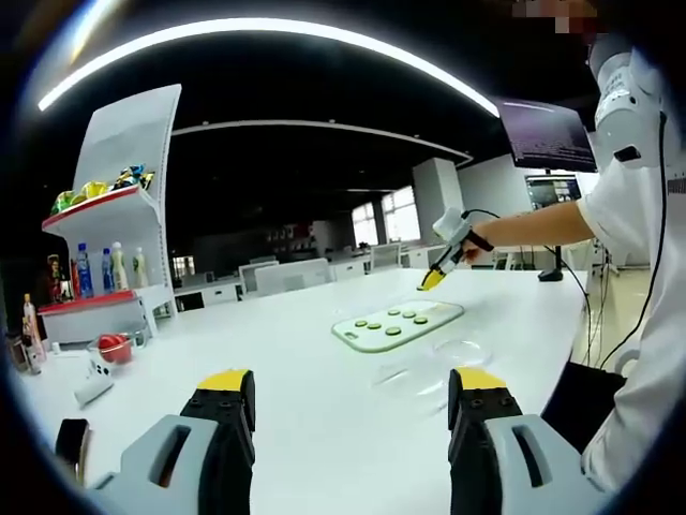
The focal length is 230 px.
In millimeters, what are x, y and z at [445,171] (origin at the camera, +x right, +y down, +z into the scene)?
(2018, -1906, 4222)

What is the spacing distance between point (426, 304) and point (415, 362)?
0.29 meters

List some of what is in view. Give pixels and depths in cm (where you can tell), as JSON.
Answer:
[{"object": "dish halves", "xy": [461, 351], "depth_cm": 30.5}, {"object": "red bowl", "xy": [112, 348]}, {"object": "board", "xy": [397, 322], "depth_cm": 48.3}, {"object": "white shelf", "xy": [118, 204]}, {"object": "black phone", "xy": [70, 445]}]

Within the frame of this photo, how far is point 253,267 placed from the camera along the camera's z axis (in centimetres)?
217.9

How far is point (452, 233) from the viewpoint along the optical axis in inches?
18.39

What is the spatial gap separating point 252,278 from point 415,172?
4.10 meters

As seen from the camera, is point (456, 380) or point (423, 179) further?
point (423, 179)

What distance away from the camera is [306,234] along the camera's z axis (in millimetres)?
4453

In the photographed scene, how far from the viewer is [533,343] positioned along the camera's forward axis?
25.0 centimetres

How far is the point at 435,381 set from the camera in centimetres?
24.7

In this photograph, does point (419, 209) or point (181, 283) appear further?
point (419, 209)

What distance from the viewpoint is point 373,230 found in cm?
524.5

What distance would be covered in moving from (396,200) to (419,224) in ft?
3.09

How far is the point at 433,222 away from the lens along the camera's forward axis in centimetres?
446.7

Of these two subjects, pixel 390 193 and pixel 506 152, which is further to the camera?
pixel 390 193

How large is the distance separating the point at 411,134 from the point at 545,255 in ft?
9.30

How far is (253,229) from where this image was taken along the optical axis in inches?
155.50

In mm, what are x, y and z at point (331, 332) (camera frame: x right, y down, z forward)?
(-41, 160, 497)
